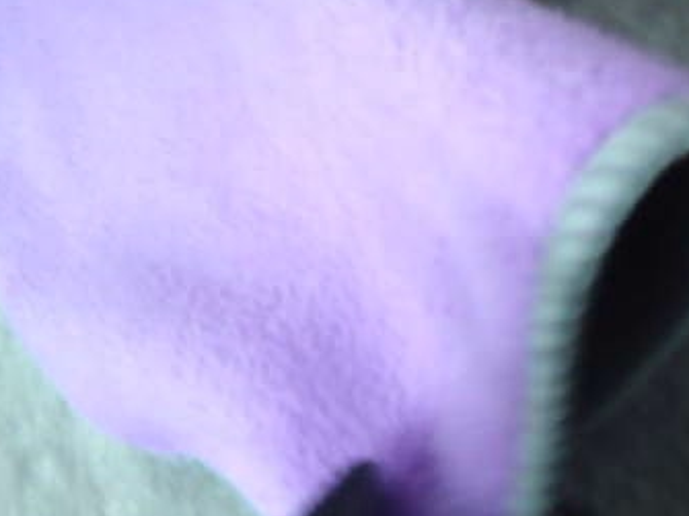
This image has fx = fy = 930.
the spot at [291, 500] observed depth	5.7 inches
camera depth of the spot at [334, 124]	5.3 inches
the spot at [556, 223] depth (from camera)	3.4 inches
